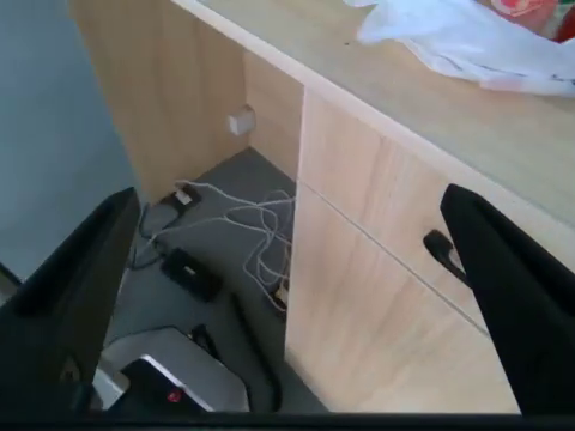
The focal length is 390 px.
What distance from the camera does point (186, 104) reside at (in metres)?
1.26

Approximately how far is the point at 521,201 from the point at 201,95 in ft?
3.85

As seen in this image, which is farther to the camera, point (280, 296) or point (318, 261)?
point (280, 296)

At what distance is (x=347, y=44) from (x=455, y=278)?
21.8 centimetres

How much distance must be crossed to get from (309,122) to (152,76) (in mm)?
915

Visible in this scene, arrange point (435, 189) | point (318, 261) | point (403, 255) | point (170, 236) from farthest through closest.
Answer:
point (170, 236), point (318, 261), point (403, 255), point (435, 189)

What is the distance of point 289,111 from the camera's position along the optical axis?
125.8 centimetres

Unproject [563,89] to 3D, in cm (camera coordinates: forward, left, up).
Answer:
(28.2, -18.9, 8.7)

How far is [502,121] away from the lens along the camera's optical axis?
29.5 centimetres

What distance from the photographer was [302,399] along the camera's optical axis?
3.490ft

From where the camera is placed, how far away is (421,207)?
0.30 m

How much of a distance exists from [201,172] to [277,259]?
494 millimetres

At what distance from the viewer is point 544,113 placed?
0.30 metres

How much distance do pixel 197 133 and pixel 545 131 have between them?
1216 millimetres

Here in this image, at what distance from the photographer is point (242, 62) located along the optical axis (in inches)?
51.46

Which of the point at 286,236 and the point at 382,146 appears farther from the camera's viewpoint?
the point at 286,236

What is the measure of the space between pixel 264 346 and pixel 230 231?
1.317 ft

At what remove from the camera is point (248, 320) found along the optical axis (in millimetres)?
1181

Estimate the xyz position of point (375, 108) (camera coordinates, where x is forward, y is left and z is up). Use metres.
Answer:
(0.303, -0.066, 0.081)

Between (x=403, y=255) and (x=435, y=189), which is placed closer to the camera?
(x=435, y=189)

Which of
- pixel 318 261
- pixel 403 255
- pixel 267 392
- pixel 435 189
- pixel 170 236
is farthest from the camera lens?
pixel 170 236

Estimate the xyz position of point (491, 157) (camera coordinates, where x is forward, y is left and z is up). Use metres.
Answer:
(0.276, -0.138, 0.039)

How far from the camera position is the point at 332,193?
39.1 centimetres
